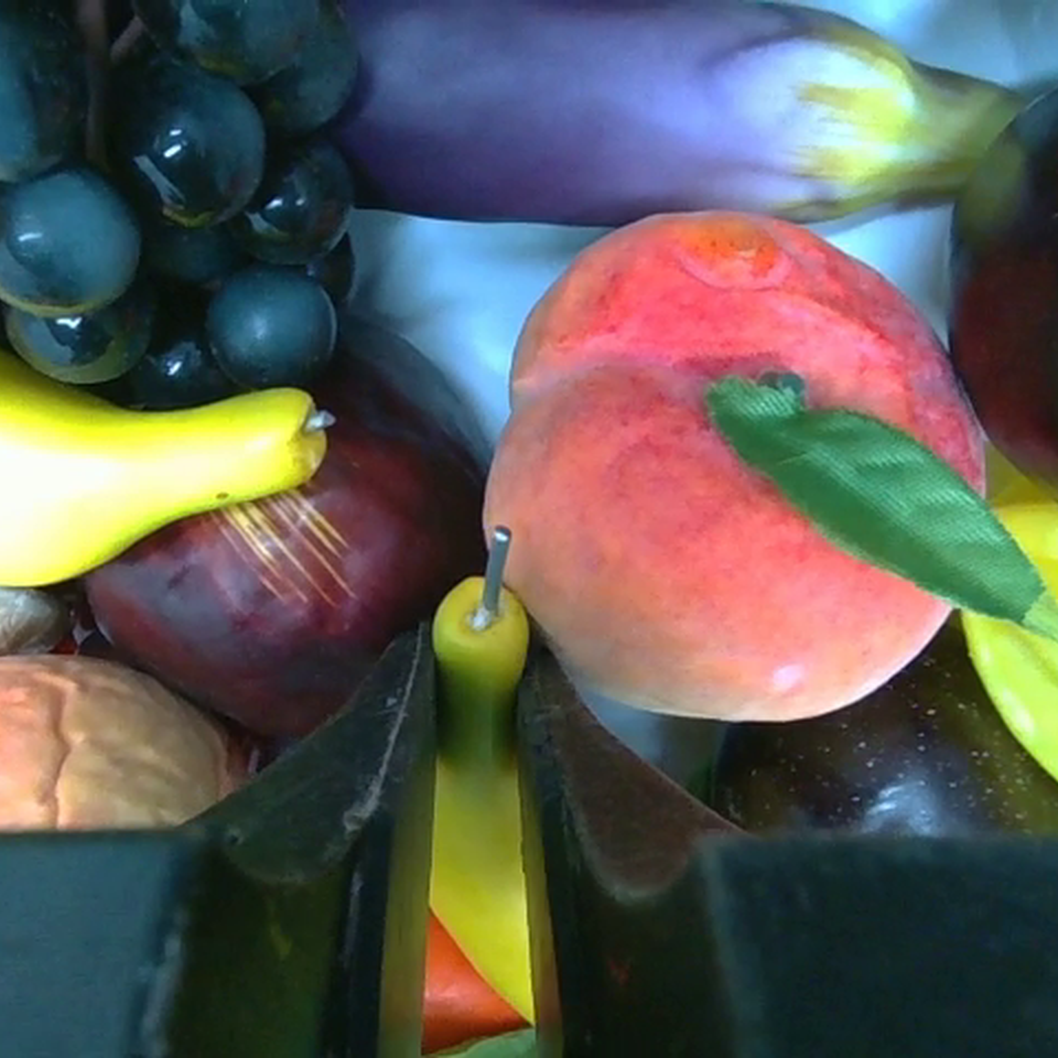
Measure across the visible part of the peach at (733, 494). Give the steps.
True size ~ 6.5 cm
Opposite edges: (686, 716), (792, 227)
Size in the image = sqrt((792 - 686)**2 + (716 - 227)**2) = 500 px
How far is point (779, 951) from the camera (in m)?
0.030
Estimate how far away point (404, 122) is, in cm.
12.9
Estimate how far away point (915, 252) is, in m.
0.144
